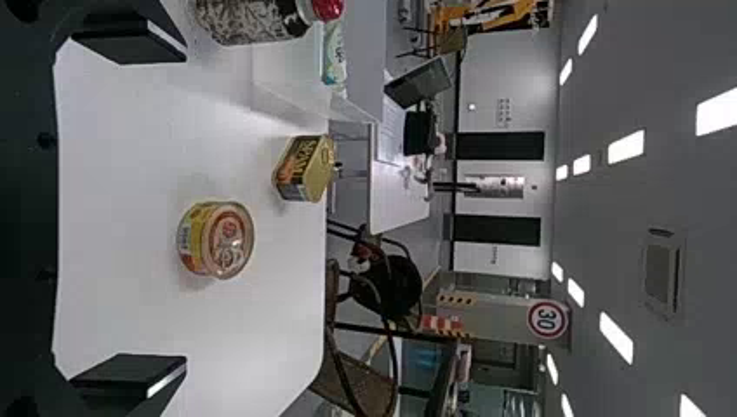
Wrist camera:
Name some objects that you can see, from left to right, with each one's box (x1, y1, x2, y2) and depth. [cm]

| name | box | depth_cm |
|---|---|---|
| white desk | [54, 0, 327, 417] | 30.1 |
| yellow spam can | [177, 202, 254, 280] | 35.2 |
| yellow spam can | [275, 136, 335, 203] | 49.2 |
| black chair | [309, 259, 459, 417] | 122.4 |
| black backpack | [349, 255, 422, 321] | 181.7 |
| white desk | [368, 129, 429, 235] | 157.6 |
| black computer monitor | [384, 57, 452, 109] | 136.0 |
| black chair | [396, 26, 469, 59] | 441.8 |
| round speed limit sign | [527, 301, 568, 341] | 453.3 |

